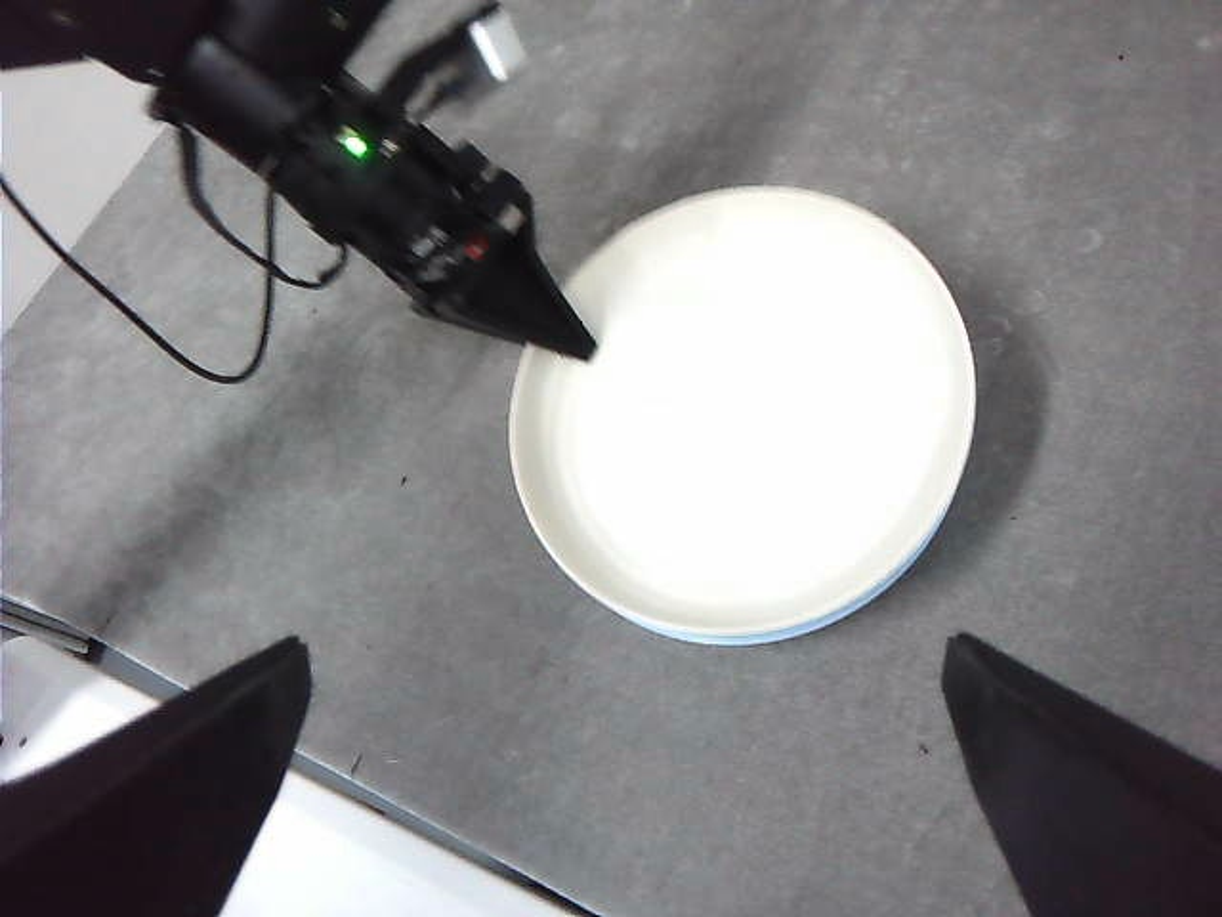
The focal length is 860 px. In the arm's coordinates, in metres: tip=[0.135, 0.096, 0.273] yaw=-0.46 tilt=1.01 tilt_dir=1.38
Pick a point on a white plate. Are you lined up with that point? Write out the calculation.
White plate: at (739, 472)
Going straight down, the gripper lands at: (897, 888)
Offset right in the picture ≈ -0.039 m
Offset up in the picture ≈ 0.173 m
Picture right, in the arm's axes = (cos(yaw), sin(yaw)) = (cos(-0.46), sin(-0.46)) = (0.896, -0.444)
Picture up, in the arm's axes = (-sin(yaw), cos(yaw)) = (0.444, 0.896)
Move = offset right × picture right + offset up × picture up = -0.039 × (0.896, -0.444) + 0.173 × (0.444, 0.896) = (0.042, 0.172) m
Target = tip + move = (0.135, 0.096) + (0.042, 0.172) = (0.177, 0.268) m
Distance to move = √(0.042² + 0.172²) = 0.177 m
Lined up (within 0.02 m)? 0.177 ≥ 0.02, so no
